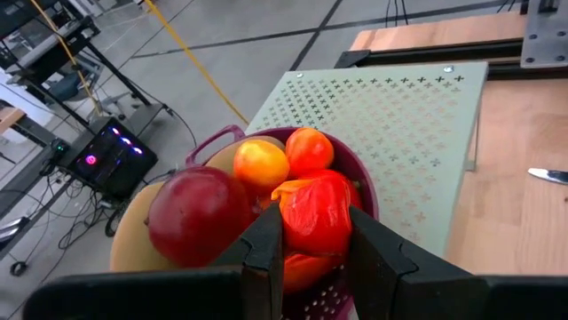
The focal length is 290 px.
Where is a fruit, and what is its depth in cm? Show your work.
Position in the image: (200, 213)
Edge pixels: (158, 250), (235, 179)
Apparent size = √((235 - 158)² + (250 - 179)²) = 105 px
Real size ≈ 4.4 cm
Depth = focal length × real size / apparent size = 290 × 4.4 / 105 = 12.2 cm
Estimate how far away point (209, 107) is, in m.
2.57
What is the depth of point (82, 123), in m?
2.18
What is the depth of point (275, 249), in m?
0.07
